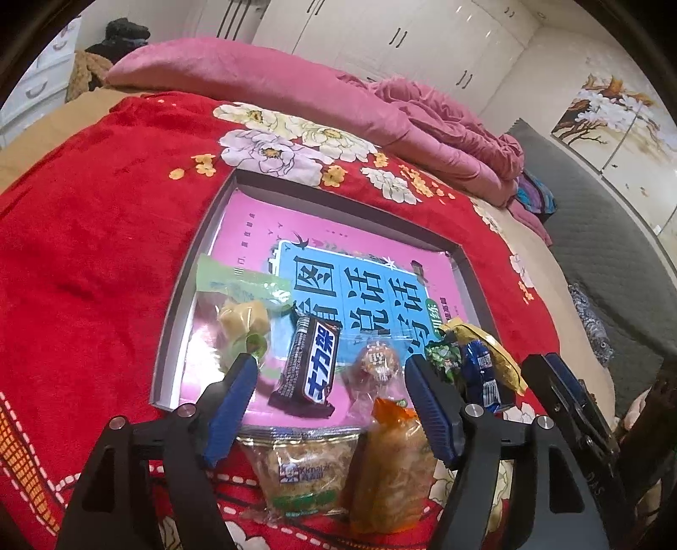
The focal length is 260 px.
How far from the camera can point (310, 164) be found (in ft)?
1.026

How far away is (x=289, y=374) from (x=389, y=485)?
90 mm

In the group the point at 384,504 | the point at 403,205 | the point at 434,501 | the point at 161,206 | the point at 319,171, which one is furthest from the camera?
the point at 403,205

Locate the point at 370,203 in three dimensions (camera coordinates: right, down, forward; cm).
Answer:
(4.9, -11.5, 33.2)

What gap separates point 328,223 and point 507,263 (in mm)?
391

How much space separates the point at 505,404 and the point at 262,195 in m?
0.326

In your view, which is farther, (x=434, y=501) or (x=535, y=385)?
(x=434, y=501)

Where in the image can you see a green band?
(306, 502)

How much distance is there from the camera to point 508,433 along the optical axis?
63 millimetres

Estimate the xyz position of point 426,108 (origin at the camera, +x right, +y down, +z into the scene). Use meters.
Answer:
(0.289, -0.563, 0.629)

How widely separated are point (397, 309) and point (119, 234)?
0.263 m

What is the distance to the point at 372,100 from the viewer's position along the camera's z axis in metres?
0.545

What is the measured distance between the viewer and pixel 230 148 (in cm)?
27.9

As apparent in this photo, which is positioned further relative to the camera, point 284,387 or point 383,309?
point 383,309

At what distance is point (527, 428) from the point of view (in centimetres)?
6.3

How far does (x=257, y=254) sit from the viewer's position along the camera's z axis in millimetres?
215

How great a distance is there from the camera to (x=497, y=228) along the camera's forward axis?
1.759ft

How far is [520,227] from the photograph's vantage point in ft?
3.070
